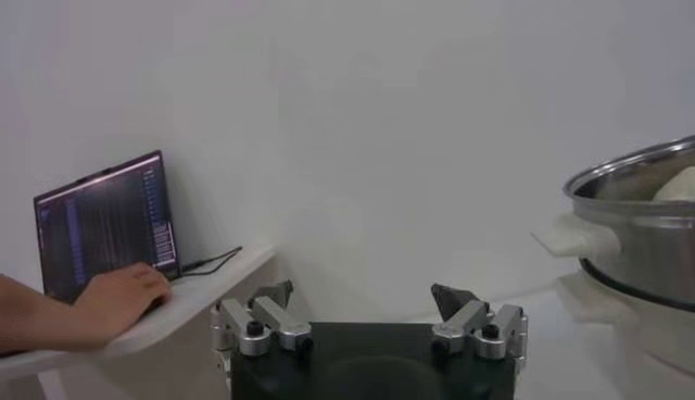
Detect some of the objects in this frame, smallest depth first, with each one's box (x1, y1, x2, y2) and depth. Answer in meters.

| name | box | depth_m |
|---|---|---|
| silver steamer pot | [533, 136, 695, 311] | 0.255 |
| black laptop | [34, 151, 179, 303] | 0.728 |

